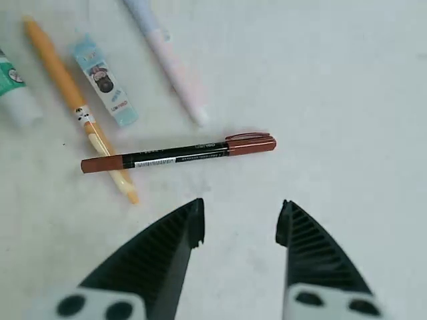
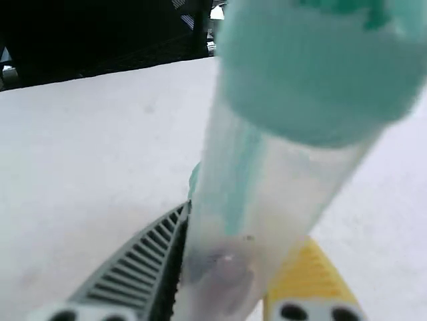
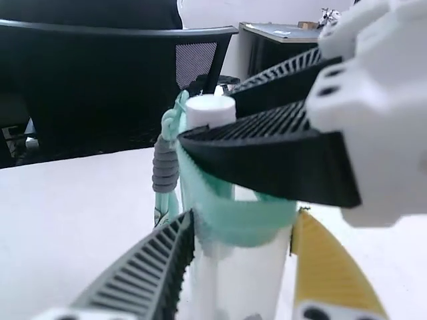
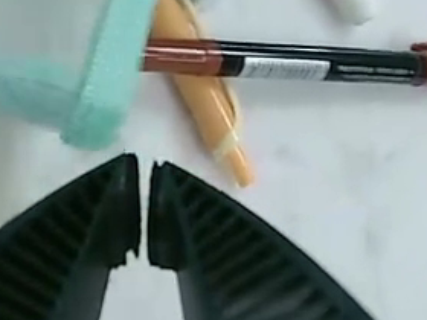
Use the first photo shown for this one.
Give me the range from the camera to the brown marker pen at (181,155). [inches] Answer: 8.2 inches.
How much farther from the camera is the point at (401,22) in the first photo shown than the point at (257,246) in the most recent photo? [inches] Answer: 5.4 inches.
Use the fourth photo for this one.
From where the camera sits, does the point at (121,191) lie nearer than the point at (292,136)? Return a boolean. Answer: True
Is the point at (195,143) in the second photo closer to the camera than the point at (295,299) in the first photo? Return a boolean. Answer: False
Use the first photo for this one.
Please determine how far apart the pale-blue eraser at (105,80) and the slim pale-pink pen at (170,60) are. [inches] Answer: 1.8 inches.
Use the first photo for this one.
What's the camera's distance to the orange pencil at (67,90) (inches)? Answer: 7.6 inches.
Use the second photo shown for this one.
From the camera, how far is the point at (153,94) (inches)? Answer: 16.2 inches.
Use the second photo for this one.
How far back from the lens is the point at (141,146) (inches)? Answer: 13.5 inches.
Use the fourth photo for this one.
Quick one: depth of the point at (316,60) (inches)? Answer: 7.6 inches.
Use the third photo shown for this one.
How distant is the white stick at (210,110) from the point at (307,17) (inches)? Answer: 105.7 inches.
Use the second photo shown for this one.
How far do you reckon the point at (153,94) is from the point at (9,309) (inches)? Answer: 11.2 inches.
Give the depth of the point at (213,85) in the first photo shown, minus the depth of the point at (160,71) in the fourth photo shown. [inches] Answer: 1.6 inches.
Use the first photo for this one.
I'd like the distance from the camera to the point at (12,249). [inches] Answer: 8.0 inches.
